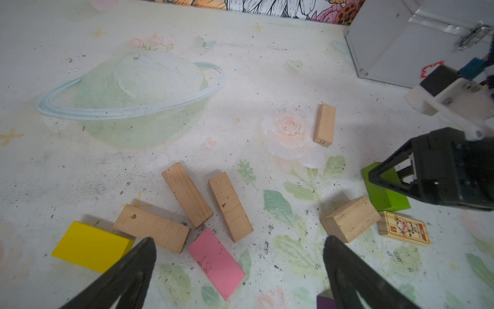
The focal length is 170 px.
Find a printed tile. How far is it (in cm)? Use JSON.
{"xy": [404, 227], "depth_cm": 23.0}
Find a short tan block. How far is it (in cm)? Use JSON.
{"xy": [350, 217], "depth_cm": 21.0}
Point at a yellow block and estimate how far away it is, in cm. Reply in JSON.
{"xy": [90, 247], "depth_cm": 17.1}
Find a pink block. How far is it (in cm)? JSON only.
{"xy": [216, 263], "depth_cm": 18.0}
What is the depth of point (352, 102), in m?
0.346
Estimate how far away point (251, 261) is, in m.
0.199
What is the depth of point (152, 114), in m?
0.265
